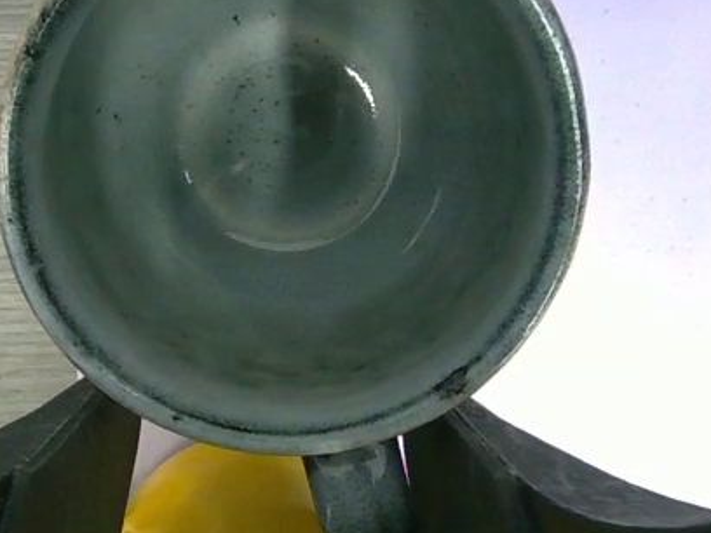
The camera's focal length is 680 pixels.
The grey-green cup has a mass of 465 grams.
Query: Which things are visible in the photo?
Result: A cup, a yellow object and dark gripper fingers
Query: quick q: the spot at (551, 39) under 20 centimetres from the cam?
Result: yep
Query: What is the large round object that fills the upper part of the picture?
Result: A grey-green cup
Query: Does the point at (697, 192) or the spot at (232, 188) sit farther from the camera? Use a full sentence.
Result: Measured from the camera, the farther of the point at (697, 192) and the spot at (232, 188) is the point at (697, 192).
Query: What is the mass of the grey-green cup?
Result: 465 grams
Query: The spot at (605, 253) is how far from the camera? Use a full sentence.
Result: The distance between the lens and the spot at (605, 253) is 19.3 centimetres.
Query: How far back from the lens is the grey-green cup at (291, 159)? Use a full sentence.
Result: The grey-green cup at (291, 159) is at a depth of 12.0 centimetres.
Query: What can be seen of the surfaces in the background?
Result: There is a greyish wood-grain surface on the left and a smooth white to pale lavender surface on the right.
